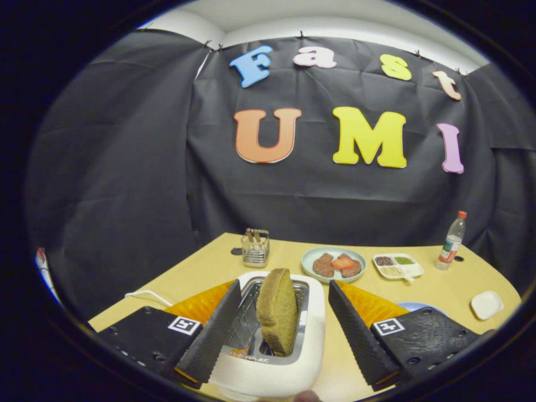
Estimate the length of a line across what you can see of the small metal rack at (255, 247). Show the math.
True size ≈ 8.3 cm
Edge pixels: (241, 247), (269, 247)
Size in the image = 269 - 241 = 28 px
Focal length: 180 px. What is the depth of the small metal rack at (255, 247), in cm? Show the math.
Distance = focal length × true size / size in the image = 180 × 8.3 / 28 = 53.4 cm
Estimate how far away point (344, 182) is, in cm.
76.6
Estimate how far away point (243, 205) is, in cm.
83.4
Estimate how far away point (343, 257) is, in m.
0.552
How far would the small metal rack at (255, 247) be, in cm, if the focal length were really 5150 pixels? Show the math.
Distance = focal length × true size / size in the image = 5150 × 8.3 / 28 = 1526.6 cm
